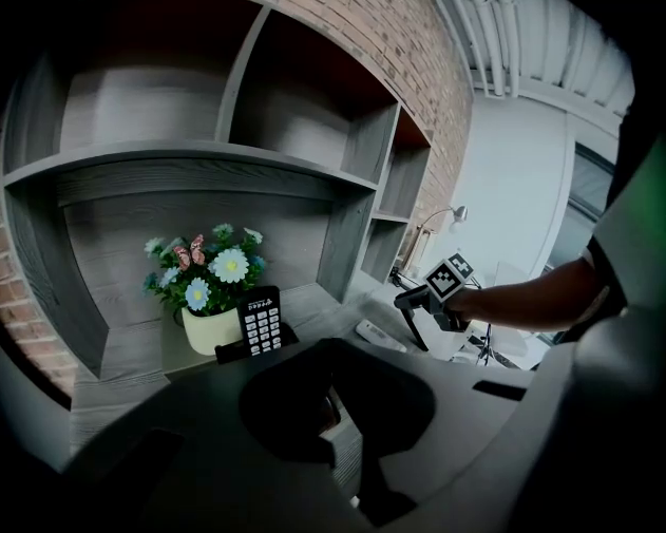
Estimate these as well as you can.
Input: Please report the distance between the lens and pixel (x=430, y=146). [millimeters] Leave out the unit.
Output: 409
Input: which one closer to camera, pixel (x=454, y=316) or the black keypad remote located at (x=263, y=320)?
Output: black keypad remote located at (x=263, y=320)
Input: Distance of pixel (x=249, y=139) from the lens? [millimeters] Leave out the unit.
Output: 232
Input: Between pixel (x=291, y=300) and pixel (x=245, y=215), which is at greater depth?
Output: pixel (x=291, y=300)
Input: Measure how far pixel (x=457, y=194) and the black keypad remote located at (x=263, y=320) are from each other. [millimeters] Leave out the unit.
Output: 2028
